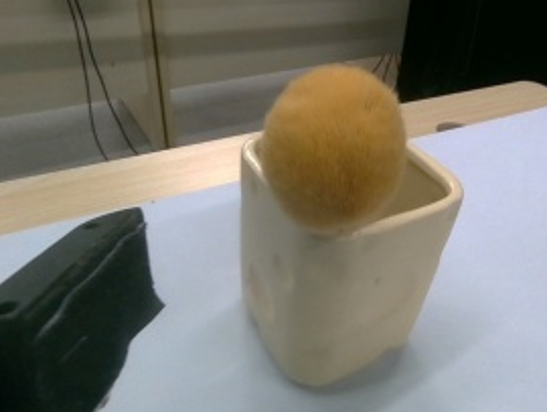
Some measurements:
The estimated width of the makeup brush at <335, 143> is 4.0 cm.
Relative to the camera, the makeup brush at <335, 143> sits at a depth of 10.5 cm.
